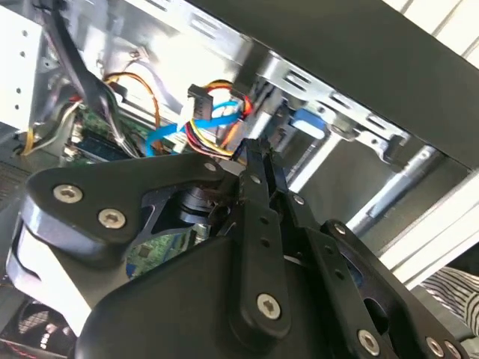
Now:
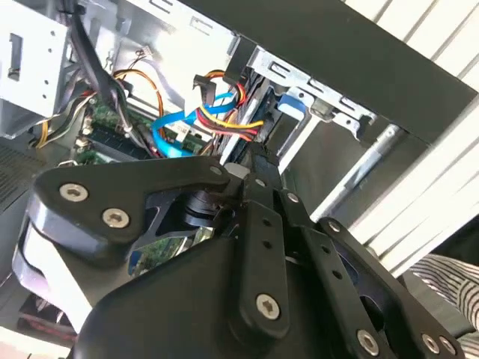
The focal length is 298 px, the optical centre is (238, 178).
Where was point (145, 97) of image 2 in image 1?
[141, 102]
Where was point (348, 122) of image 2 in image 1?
[374, 141]
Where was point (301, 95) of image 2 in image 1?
[321, 110]
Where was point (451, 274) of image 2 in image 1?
[458, 286]
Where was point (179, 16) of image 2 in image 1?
[177, 14]
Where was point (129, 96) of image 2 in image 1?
[123, 101]
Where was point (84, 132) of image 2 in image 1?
[74, 140]
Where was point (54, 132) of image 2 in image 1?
[41, 139]
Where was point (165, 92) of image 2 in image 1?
[162, 97]
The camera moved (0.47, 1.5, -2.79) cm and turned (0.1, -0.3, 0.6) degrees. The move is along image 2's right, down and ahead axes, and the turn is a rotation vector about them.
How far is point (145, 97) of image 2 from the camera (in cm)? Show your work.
Match in image 1: (141, 102)
Lens distortion: small
Without the rotation = (141, 102) rotated by (-0.1, 0.3, -0.6) degrees = (142, 104)
Disparity in y = 104 - 97 = 7 px, too small to triangulate
Depth by eye ≈ 34.3 cm
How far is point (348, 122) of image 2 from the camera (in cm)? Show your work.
Match in image 1: (374, 141)
Lens distortion: small
Without the rotation = (374, 141) rotated by (-0.1, 0.3, -0.6) degrees = (375, 140)
Disparity in x = 375 - 348 = 27 px
Pixels from centre = 375 - 238 = 137 px
Depth = (focal length · move right - pixels from centre · move ahead) / disparity = (298 · 0.47 - 137 · (-2.79)) / 27 = (140.06 - (-382.23)) / 27 = 522.29 / 27 = 19.3 cm
